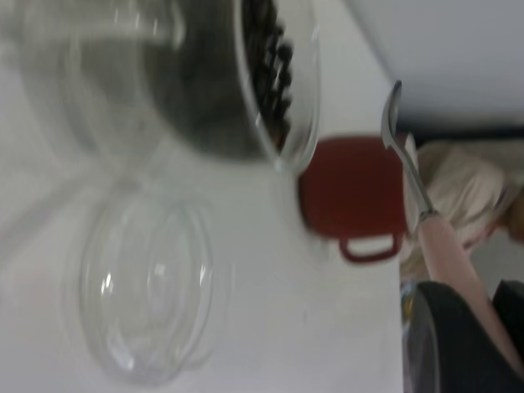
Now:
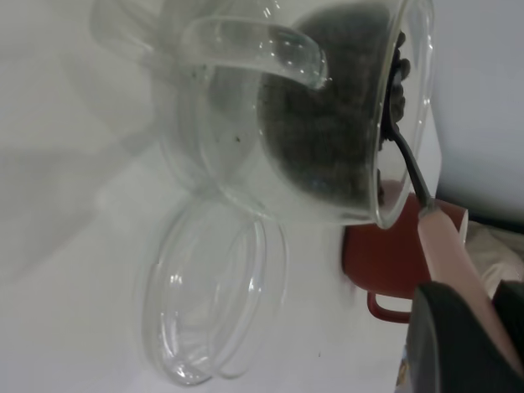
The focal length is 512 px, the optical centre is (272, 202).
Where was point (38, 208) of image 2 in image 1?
out of view
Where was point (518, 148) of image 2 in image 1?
[460, 62]
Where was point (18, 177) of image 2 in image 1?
out of view
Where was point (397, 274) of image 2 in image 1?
[356, 217]
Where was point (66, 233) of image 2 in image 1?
out of view
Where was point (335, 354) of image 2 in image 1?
[323, 307]
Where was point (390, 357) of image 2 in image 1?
[386, 294]
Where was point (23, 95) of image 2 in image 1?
out of view
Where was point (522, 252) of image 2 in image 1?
[494, 160]
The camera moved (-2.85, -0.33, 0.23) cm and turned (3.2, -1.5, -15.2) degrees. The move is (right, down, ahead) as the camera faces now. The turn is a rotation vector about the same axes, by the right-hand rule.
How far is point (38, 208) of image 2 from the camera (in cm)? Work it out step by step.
Same point in image 1: out of view, so can't triangulate
Depth ≈ 14.9 cm
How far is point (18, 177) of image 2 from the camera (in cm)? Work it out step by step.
Same point in image 1: out of view, so can't triangulate
Depth ≈ 14.2 cm
